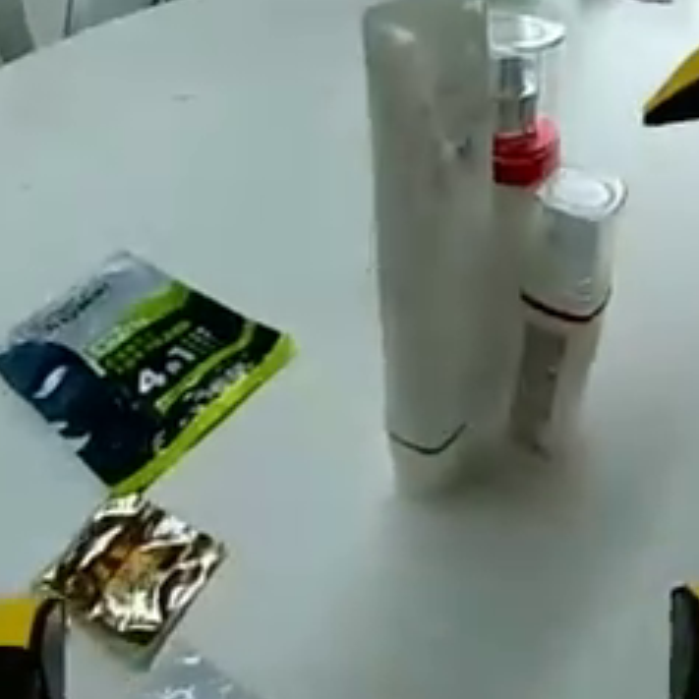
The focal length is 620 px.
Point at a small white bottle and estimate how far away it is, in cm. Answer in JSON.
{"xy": [573, 243], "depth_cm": 18.9}
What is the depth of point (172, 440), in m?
0.274
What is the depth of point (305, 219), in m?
0.411
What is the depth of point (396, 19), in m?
0.125
